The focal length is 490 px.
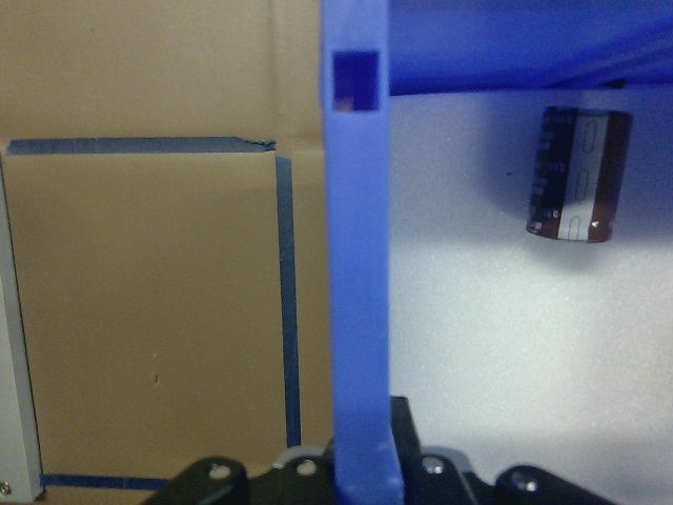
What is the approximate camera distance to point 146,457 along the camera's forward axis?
13.80 inches

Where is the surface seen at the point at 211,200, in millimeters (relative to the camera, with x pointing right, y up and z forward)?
(-83, 33, 314)

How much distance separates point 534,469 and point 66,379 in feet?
1.11

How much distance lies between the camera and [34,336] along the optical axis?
34.2 centimetres

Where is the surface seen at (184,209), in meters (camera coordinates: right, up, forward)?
(-0.102, 0.027, 0.316)

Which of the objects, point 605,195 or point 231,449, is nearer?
point 605,195

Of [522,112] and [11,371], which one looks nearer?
[522,112]

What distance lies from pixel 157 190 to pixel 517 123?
0.22 m

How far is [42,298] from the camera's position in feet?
1.10

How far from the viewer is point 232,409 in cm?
33.8

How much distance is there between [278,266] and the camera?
1.042 feet

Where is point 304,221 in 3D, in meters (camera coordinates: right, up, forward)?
(-0.023, 0.019, 0.311)

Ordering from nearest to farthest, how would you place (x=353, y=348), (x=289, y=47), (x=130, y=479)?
(x=353, y=348) → (x=289, y=47) → (x=130, y=479)

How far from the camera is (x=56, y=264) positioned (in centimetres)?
33.1

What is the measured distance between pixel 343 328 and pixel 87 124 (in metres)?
0.29

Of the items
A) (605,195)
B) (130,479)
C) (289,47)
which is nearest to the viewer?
(605,195)

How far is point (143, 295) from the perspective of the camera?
32.9cm

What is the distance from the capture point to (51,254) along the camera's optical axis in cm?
33.0

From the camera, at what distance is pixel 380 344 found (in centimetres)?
9.4

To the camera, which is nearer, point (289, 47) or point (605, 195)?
point (605, 195)

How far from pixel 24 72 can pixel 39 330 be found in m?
0.17

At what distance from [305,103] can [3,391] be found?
296mm

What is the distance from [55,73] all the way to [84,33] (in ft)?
0.11
